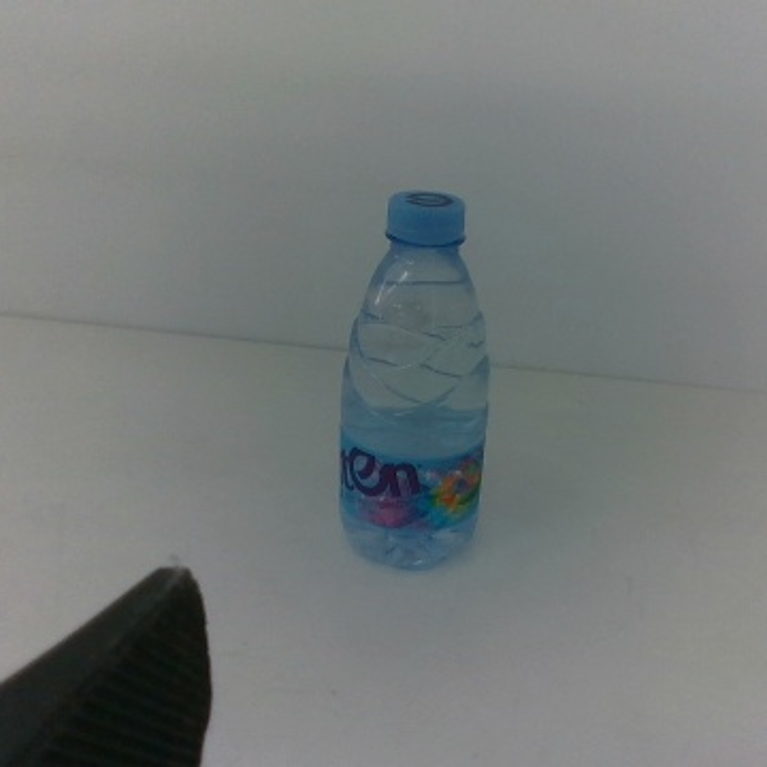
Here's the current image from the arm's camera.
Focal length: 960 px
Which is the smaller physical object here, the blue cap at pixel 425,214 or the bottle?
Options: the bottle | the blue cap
the blue cap
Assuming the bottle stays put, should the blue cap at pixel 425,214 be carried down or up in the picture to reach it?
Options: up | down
down
